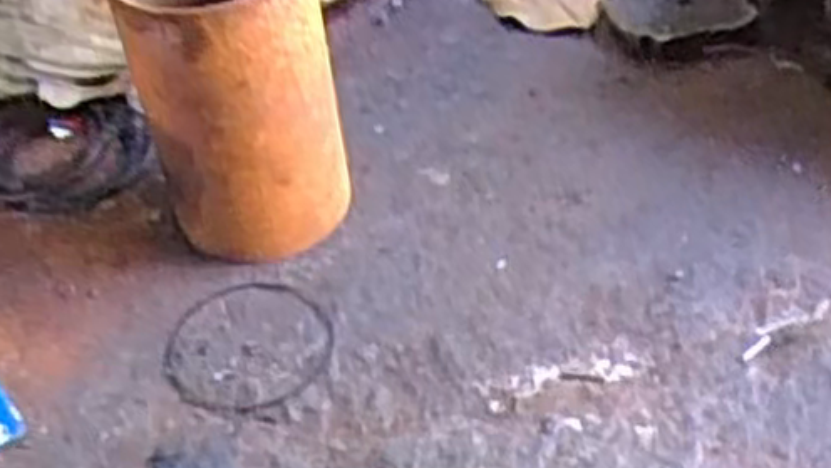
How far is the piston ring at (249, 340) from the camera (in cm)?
62.9
